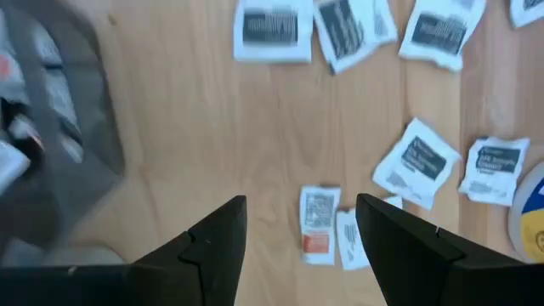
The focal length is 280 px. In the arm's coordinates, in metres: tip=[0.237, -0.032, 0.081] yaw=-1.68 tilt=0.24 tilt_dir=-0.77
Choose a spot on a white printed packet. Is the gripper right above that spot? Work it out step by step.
White printed packet: at (444, 19)
Going straight down, the gripper lands at: (271, 162)
Offset right in the image ≈ 0.121 m
Offset up in the image ≈ 0.099 m
Image right, in the arm's axes = (cos(yaw), sin(yaw)) = (cos(-1.68), sin(-1.68)) = (-0.109, -0.994)
Image up, in the arm's axes = (-sin(yaw), cos(yaw)) = (0.994, -0.109)
Move = offset right * image right + offset up * image up = 0.121 * (-0.109, -0.994) + 0.099 * (0.994, -0.109) = (0.085, -0.131) m
Target = tip + move = (0.237, -0.032) + (0.085, -0.131) = (0.322, -0.163) m
Length of the move = sqrt(0.085^2 + (-0.131)^2) = 0.156 m
Lined up (within 0.02 m)? 0.156 >= 0.02, so no
